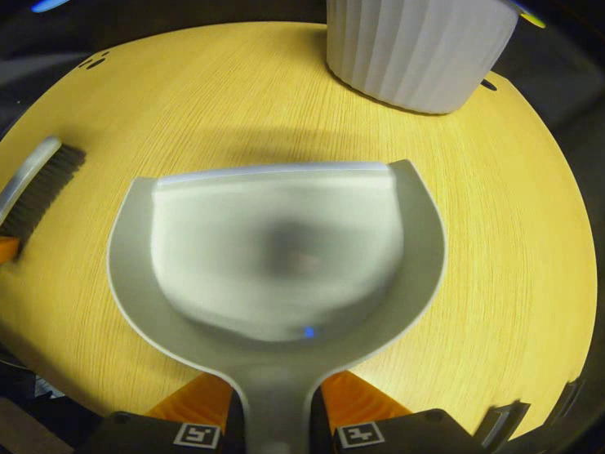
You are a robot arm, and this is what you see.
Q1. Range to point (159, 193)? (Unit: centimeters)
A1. 17.4 centimeters.

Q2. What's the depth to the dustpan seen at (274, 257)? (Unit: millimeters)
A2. 167 millimeters.

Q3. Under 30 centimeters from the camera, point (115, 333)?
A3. Yes.

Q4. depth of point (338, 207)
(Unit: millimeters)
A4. 175 millimeters.

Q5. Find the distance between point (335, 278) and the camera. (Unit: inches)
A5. 6.4 inches.

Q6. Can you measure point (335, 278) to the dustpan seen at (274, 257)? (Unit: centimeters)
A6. 4.2 centimeters.

